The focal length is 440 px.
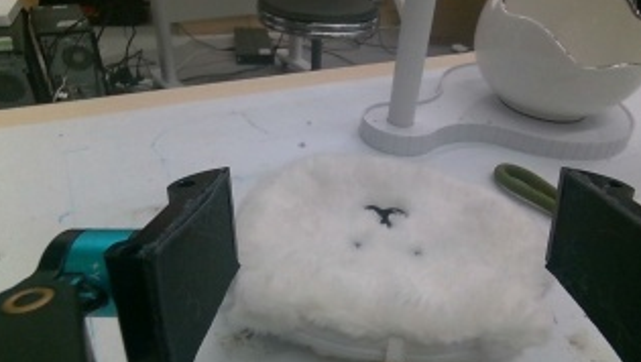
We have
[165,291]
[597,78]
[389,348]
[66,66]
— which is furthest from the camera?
[66,66]

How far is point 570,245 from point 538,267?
0.301 feet

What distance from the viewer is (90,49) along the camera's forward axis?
146.7cm

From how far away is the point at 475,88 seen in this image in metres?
0.393

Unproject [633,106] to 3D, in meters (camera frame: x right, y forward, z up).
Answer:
(0.314, 0.419, 0.075)

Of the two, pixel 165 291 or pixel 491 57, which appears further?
pixel 491 57

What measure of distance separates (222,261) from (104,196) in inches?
7.63

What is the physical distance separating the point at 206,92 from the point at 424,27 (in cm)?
19.0

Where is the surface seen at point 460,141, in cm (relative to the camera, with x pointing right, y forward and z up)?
(10.9, 33.6, 3.1)

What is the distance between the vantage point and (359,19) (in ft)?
3.617

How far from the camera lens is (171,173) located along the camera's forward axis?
283mm

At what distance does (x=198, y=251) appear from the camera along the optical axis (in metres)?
0.084

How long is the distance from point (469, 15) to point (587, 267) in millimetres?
2728

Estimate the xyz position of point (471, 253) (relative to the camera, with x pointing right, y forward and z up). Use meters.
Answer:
(0.066, 0.189, -0.032)

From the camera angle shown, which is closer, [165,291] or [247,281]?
[165,291]

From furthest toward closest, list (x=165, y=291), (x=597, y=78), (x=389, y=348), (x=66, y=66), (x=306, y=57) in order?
1. (x=306, y=57)
2. (x=66, y=66)
3. (x=597, y=78)
4. (x=389, y=348)
5. (x=165, y=291)

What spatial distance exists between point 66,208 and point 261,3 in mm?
994

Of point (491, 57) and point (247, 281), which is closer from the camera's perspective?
point (247, 281)

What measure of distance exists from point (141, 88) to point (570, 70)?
5.904 feet

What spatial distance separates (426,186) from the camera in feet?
0.745

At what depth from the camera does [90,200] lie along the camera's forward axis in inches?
10.14

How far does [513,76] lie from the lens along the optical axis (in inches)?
12.76

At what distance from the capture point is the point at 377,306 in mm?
155
